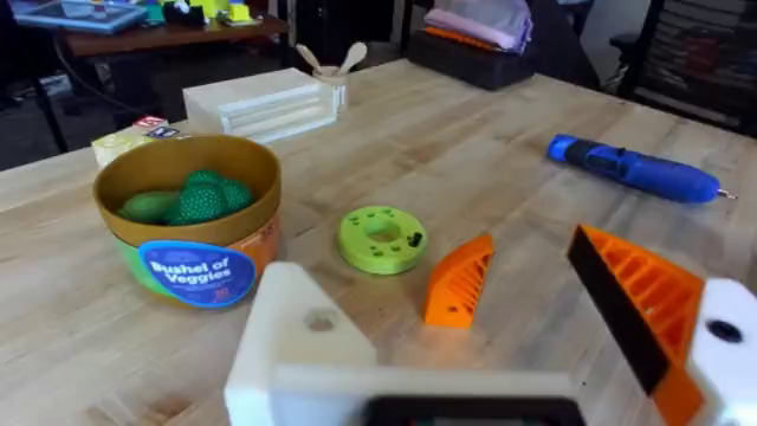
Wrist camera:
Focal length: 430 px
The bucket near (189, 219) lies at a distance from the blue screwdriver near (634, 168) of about 53.6 cm.
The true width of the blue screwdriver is 4.4 cm.
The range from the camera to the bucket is 30.1 cm.
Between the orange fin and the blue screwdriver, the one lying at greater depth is the blue screwdriver.
